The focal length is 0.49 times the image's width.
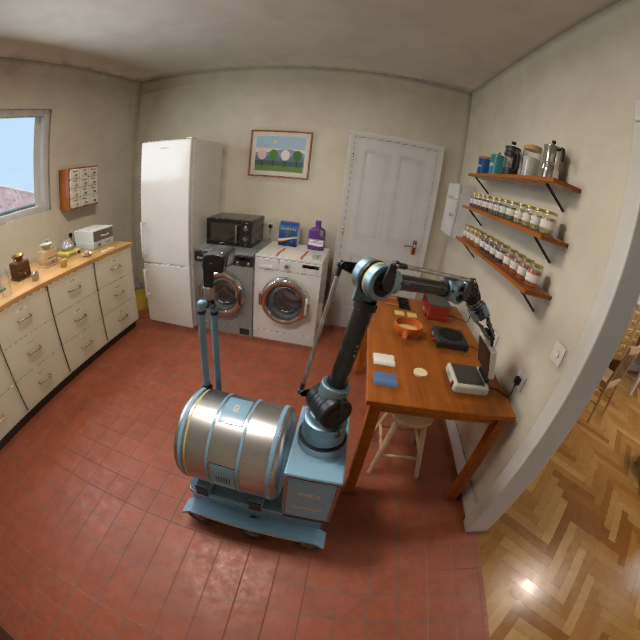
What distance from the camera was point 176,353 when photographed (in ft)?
8.71

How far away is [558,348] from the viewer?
1.05 metres

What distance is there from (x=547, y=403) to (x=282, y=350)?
7.501 ft

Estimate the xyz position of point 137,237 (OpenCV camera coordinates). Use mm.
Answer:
(-2261, -1022, 3381)

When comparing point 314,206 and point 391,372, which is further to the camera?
point 314,206

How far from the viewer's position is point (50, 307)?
5.630 ft

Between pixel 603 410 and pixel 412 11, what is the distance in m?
3.86

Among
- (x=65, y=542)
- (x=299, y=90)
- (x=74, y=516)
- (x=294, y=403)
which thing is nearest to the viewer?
(x=65, y=542)

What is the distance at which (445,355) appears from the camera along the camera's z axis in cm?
169.0

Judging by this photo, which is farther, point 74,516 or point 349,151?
point 349,151

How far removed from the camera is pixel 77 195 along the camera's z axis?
2.10 meters

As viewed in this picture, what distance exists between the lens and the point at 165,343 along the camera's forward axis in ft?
9.09

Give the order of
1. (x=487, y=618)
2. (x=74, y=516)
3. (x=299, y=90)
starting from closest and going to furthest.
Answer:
(x=487, y=618) < (x=74, y=516) < (x=299, y=90)

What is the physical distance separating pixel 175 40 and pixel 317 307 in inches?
103.90

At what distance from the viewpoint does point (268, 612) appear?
0.96 meters

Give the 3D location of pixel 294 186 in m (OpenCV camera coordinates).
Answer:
(-0.251, -1.316, 2.925)

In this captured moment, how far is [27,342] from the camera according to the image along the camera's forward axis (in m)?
1.50

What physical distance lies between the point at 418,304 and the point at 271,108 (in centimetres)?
231.8

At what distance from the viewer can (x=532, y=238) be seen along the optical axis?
53.38 inches

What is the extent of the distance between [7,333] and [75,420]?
2.590 ft

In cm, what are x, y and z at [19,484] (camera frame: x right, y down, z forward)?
(-185.1, 101.3, 112.1)

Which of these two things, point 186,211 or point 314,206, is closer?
point 186,211

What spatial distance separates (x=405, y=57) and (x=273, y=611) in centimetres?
356.7
